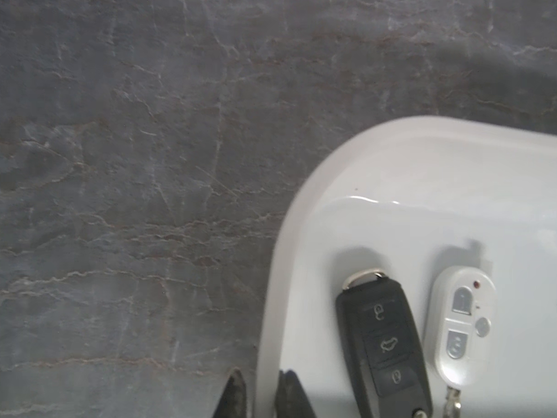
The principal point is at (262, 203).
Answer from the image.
Query: pos of the white fob relative to cam, x right, y down, z forward, in millimetres
Result: 96, 51, 146
Query: Where in 3D space is the black car key, relative to the camera? Use the camera axes x right, y down, z forward and give the answer in millimetres.
Result: 52, 46, 137
